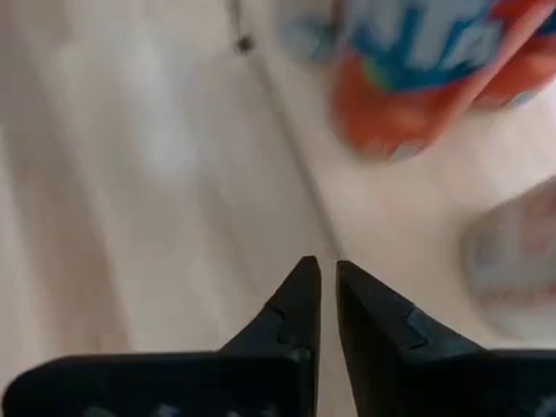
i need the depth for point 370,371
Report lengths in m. Point 370,371 sits about 0.073 m away.
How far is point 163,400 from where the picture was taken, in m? I'd estimate 0.036 m.
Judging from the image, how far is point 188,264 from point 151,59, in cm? About 14.4 cm.
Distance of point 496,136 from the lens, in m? Approximately 0.198 m.
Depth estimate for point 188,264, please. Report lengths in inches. Its depth is about 8.7 in.
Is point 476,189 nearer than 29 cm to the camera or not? Yes.
